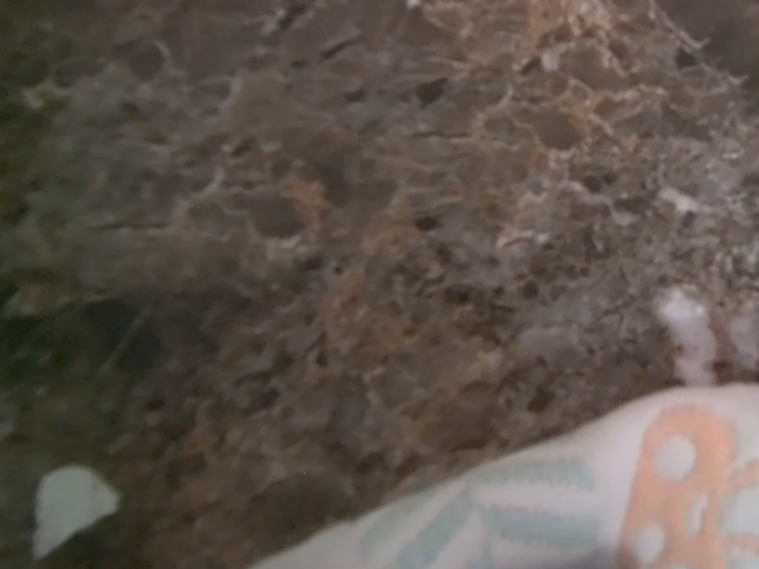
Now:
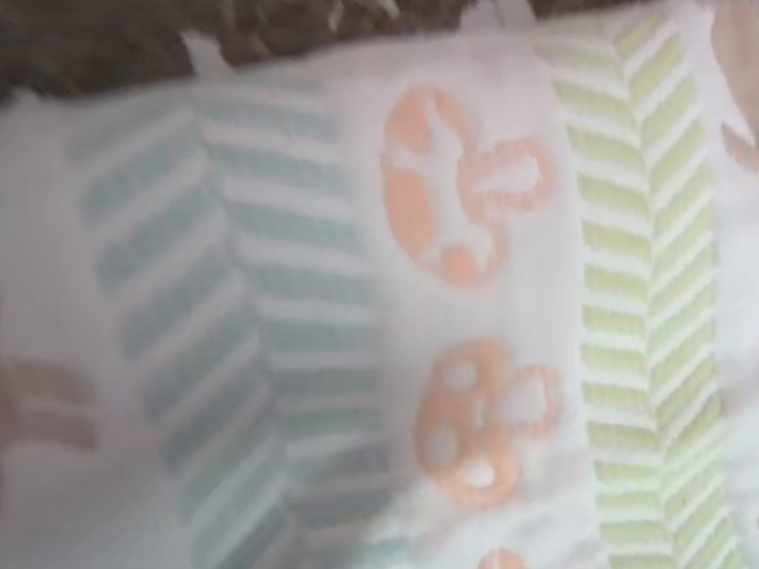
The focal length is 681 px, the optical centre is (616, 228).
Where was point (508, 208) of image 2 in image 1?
moved
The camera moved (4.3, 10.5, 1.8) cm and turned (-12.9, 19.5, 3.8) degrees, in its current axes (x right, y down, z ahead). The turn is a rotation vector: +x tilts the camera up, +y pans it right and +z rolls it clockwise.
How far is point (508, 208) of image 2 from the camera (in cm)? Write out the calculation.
Same point in image 1: it moved, so can't triangulate
Depth ≈ 10.6 cm
